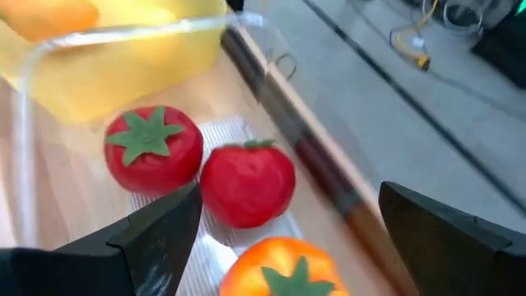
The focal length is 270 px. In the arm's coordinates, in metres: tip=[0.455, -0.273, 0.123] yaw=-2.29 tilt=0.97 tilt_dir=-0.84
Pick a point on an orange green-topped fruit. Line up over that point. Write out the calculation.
Orange green-topped fruit: pixel (283, 267)
Going straight down, the gripper lands at: (266, 239)
Gap right in the image ≈ 0.008 m
Gap up in the image ≈ -0.017 m
Image right, in the arm's axes = (cos(yaw), sin(yaw)) = (cos(-2.29), sin(-2.29)) = (-0.659, -0.752)
Image up, in the arm's axes = (-sin(yaw), cos(yaw)) = (0.752, -0.659)
Move = gap right × image right + gap up × image up = 0.008 × (-0.659, -0.752) + (-0.017) × (0.752, -0.659) = (-0.018, 0.005) m
New position = tip + move = (0.455, -0.273) + (-0.018, 0.005) = (0.437, -0.268) m
Distance to move = √((-0.018)² + 0.005²) = 0.019 m
Lined up already (within 0.02 m)? 0.019 < 0.02, so yes
